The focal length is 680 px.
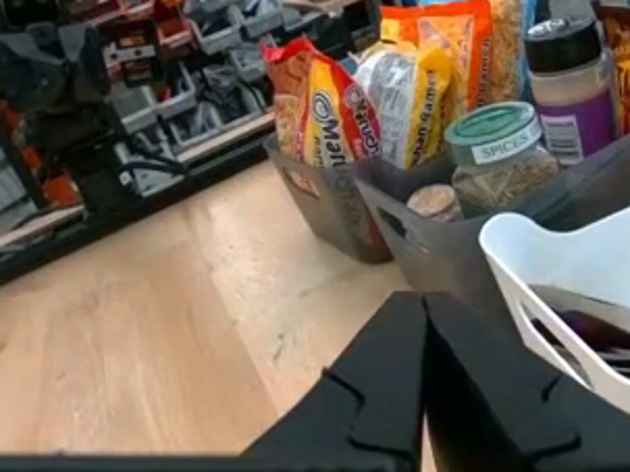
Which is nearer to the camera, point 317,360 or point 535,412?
point 535,412

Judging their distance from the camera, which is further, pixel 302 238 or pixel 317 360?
pixel 302 238

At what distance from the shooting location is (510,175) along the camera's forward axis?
1.154 ft

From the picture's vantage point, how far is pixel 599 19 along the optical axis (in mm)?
399

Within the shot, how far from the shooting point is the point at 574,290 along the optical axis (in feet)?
1.109

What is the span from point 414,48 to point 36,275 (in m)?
0.487

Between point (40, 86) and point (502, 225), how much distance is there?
1.295 feet

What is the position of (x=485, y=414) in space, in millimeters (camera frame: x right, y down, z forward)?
(18, 18, 69)

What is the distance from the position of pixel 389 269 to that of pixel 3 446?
0.961 feet

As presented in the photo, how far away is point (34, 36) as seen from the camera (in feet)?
1.777

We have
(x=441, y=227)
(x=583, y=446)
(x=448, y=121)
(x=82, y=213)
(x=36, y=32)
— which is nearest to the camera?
(x=583, y=446)

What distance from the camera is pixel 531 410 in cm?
6.6

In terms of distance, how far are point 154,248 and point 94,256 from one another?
0.273 feet

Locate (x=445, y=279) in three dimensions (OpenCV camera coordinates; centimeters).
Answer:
(7.1, 2.3, 36.0)

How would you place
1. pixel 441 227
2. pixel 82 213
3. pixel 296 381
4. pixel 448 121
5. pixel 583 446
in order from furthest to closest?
pixel 82 213
pixel 448 121
pixel 296 381
pixel 441 227
pixel 583 446

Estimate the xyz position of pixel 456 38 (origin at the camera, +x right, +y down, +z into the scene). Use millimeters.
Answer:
(103, -144, 476)

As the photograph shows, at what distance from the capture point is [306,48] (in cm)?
47.4

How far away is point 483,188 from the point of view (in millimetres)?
360

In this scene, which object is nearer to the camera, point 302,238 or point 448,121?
point 448,121

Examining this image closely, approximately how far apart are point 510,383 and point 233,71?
11.080 ft

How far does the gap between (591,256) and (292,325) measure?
0.701ft

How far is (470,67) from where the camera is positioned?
0.472 m

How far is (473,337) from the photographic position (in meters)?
0.085
